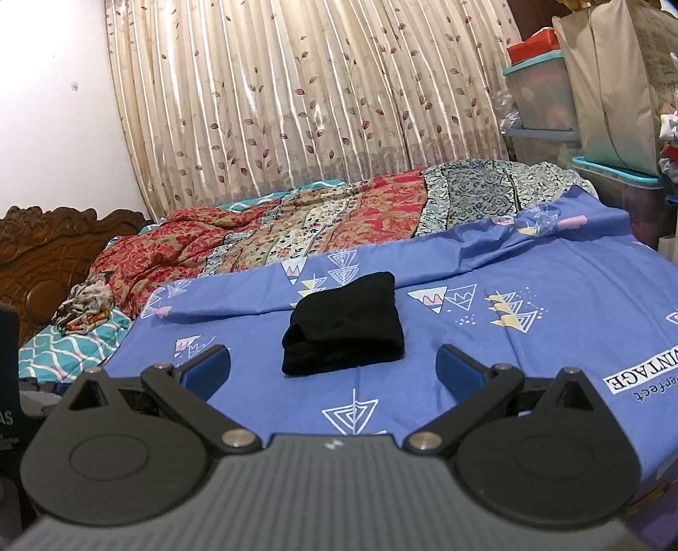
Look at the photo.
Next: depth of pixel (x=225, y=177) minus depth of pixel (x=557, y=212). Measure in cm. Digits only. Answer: 85.1
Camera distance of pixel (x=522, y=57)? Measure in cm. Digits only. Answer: 92.5
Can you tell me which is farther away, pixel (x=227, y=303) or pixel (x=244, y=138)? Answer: pixel (x=244, y=138)
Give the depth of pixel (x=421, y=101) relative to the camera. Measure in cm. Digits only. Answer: 124.8
